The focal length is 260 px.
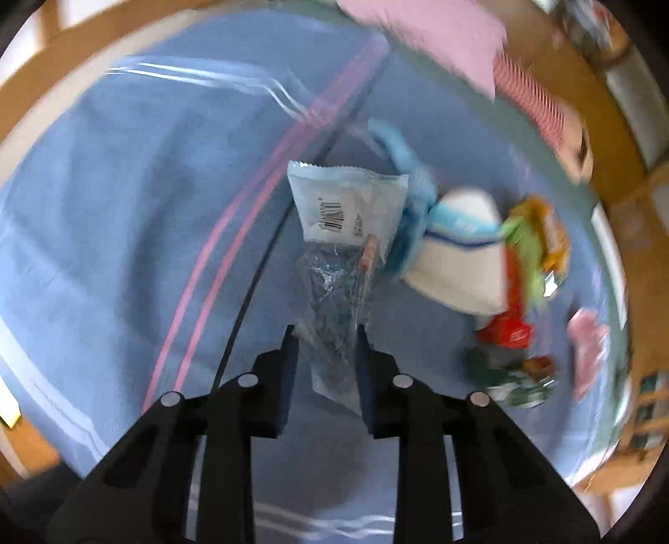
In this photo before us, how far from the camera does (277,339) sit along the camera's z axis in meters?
0.145

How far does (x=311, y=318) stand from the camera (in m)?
0.128

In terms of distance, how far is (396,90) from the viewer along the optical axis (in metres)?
0.290

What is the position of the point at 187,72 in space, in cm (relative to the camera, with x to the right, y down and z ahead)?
(-15.6, -22.4, 19.6)

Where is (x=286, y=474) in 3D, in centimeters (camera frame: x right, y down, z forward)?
(-2.3, 12.3, 11.7)

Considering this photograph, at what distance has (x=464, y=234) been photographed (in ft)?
0.578

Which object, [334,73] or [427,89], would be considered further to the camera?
[427,89]

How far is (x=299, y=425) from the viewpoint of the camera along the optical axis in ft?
0.429

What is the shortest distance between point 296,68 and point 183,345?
310 millimetres

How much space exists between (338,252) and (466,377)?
0.489ft

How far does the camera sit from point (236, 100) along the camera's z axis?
19.5 cm

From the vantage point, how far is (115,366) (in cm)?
10.7

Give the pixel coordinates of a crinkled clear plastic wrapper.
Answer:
(335,318)

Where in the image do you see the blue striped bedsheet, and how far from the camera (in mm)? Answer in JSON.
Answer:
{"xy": [126, 209], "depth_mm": 137}

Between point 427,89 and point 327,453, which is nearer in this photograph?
point 327,453

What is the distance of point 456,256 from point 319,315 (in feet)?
0.367

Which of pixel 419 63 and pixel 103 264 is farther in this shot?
pixel 419 63

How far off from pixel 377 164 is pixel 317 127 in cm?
6.4

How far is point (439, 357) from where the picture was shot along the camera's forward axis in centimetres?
17.3
